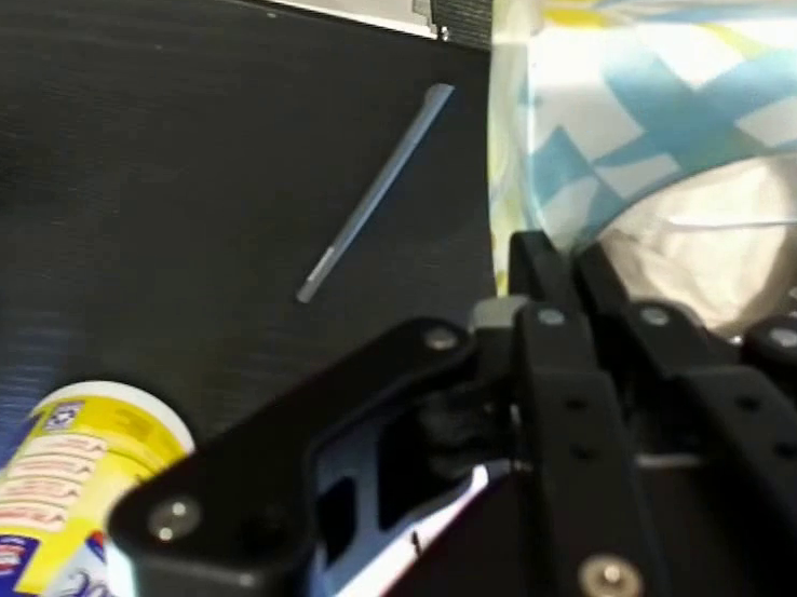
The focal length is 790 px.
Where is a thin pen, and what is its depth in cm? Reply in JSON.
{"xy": [376, 192], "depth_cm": 43.4}
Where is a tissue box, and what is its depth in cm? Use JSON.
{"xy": [694, 73], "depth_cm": 14.8}
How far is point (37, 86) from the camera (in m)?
0.412
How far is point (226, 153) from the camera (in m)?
0.426
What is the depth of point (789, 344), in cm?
11.9
